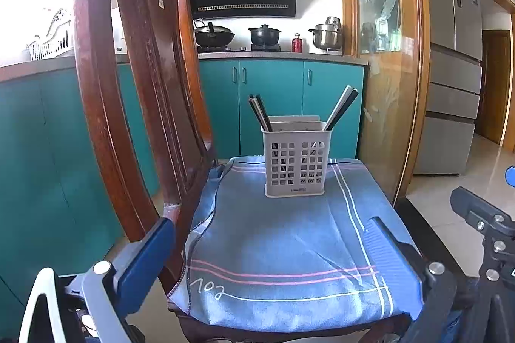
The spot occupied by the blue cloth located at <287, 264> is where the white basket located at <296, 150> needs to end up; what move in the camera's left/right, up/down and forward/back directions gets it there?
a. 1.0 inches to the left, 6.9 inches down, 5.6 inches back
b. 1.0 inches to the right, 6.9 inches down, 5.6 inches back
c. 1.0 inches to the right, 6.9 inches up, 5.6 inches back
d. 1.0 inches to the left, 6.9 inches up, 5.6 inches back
a. 1.0 inches to the left, 6.9 inches down, 5.6 inches back

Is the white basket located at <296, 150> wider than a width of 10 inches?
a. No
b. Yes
a. No

